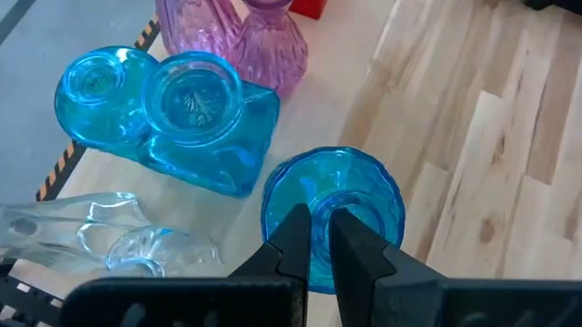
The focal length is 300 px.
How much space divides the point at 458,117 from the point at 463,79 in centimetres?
6.4

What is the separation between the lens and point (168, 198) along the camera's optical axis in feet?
0.813

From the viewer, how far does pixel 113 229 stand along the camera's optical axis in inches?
9.24

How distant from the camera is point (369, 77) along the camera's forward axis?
44.7 centimetres

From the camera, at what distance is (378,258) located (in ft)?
0.218

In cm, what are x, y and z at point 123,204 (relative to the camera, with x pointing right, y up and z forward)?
(-13.5, -3.3, 24.2)

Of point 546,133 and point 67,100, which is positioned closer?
point 67,100

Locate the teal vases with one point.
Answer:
[174,119]

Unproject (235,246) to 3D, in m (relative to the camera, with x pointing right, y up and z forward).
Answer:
(-0.045, -0.067, 0.241)

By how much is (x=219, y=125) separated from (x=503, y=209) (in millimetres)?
419

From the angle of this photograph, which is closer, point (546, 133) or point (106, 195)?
point (106, 195)

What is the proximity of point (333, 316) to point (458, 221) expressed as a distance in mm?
209

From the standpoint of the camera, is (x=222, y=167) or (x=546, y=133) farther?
(x=546, y=133)

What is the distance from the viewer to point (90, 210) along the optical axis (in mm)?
233

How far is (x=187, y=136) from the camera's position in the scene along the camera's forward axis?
158mm

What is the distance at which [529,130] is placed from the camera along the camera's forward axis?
43.4 centimetres

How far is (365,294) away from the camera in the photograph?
63 millimetres

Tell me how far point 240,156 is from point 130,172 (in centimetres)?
13.5

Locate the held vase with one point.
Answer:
[367, 206]
